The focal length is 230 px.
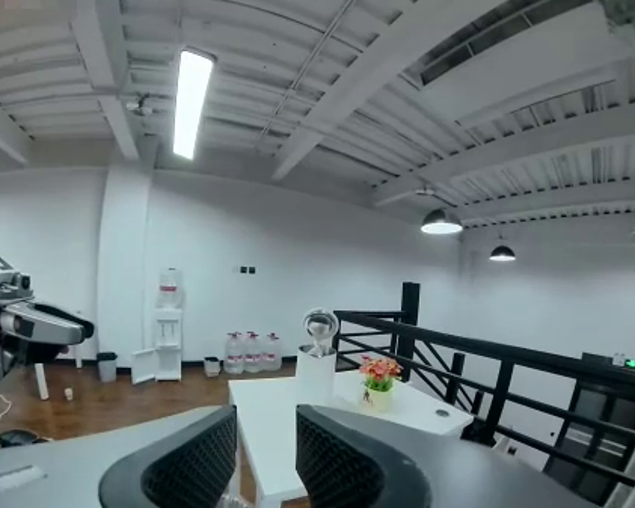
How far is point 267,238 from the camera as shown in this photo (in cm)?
339.0

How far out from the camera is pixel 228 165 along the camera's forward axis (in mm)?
3184

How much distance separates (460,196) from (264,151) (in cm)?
385.3

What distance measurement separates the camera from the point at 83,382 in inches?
56.41

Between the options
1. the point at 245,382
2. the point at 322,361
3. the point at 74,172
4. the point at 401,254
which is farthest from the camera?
the point at 401,254

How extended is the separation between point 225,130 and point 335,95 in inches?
58.41

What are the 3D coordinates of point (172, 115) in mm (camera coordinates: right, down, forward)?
(-1585, -1732, 2231)

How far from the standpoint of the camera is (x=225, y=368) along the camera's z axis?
104.59 inches

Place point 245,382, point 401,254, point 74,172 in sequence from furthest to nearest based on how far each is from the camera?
1. point 401,254
2. point 74,172
3. point 245,382

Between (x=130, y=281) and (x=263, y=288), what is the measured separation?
182.9 centimetres

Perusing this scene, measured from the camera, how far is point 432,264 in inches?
212.39

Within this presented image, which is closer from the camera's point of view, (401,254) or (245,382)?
(245,382)

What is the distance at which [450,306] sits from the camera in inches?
224.82

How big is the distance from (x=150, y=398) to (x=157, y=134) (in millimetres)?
3314

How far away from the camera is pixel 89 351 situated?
1834 mm

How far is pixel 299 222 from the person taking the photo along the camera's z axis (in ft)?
12.135

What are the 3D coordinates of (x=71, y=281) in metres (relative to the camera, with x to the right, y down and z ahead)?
(-3.058, 0.190, 1.856)

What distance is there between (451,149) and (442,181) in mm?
453

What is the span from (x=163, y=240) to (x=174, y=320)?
111.8cm

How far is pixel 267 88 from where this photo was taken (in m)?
2.080

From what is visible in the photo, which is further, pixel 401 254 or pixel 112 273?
pixel 401 254

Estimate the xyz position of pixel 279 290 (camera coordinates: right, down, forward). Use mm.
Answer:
(-559, 540, 3390)

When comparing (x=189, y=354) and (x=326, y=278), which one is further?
(x=326, y=278)
